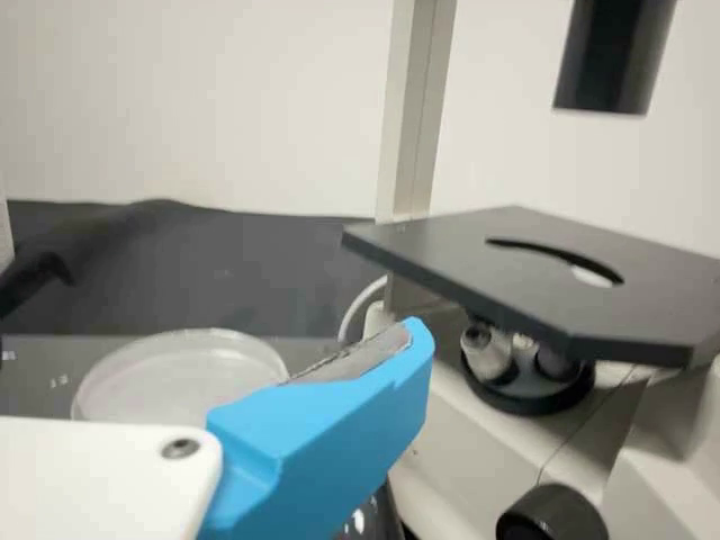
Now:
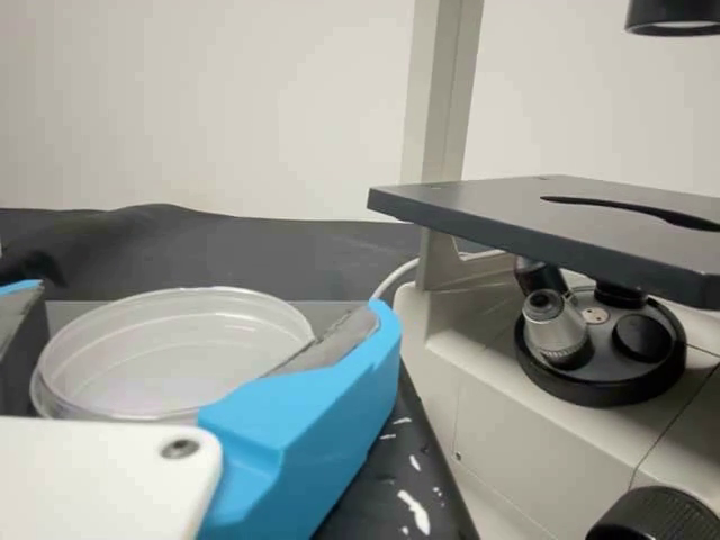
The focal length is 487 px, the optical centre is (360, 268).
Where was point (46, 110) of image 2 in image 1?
[50, 156]
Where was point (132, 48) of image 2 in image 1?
[134, 103]
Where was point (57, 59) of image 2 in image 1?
[63, 110]
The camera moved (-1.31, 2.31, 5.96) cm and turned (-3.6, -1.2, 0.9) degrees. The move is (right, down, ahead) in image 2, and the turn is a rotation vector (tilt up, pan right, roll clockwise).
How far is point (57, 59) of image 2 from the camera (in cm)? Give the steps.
In image 1: (63, 110)
Lens distortion: small
Corrected for the turn = (63, 110) rotated by (3.6, 1.2, -0.9) degrees = (68, 82)
Parallax in y = 82 - 59 = 23 px
Pixels from centre = 82 - 268 = -186 px
Depth = (focal length * move down - pixels from centre * move ahead) / parallax = (487 * 2.31 - (-186) * 5.96) / 23 = (1124.97 - (-1108.56)) / 23 = 2233.53 / 23 = 97.1 cm
